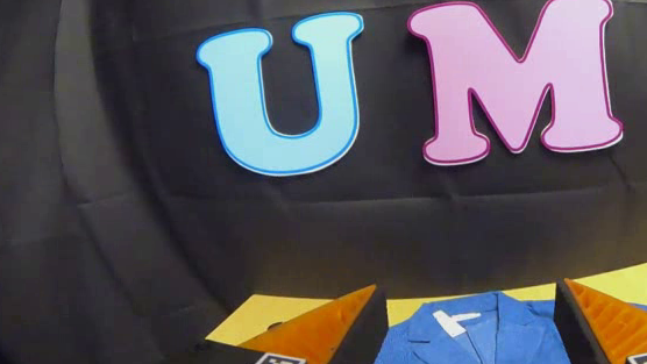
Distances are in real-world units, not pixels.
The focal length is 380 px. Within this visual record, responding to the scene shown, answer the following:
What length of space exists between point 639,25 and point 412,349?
721 mm

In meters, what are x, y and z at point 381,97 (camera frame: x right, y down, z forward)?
(0.095, -0.163, 0.609)

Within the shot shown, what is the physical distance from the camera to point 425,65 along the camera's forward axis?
0.565 metres

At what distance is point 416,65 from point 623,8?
388 mm

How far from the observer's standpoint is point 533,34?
0.480m

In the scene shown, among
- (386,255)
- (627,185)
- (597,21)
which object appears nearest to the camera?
(597,21)

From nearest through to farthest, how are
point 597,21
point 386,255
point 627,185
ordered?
point 597,21, point 627,185, point 386,255

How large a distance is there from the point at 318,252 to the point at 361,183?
212mm

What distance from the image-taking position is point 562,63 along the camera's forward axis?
476mm

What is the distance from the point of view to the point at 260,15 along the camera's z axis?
0.633 meters

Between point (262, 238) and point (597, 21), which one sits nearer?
point (597, 21)

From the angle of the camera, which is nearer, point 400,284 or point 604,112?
point 604,112

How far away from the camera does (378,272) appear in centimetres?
75.4

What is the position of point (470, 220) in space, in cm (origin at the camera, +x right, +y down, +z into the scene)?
(26.4, 8.5, 64.0)

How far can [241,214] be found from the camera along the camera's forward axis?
2.645 feet

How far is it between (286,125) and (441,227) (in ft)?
1.175

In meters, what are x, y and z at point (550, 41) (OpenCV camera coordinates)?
(0.353, -0.256, 0.470)

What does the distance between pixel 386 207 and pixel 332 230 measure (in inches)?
5.17

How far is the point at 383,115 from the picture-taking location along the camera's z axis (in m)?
0.620

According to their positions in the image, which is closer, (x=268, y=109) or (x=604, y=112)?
(x=604, y=112)

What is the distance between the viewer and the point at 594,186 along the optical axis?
1.751ft

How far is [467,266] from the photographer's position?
0.684 metres

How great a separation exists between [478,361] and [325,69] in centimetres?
57.7
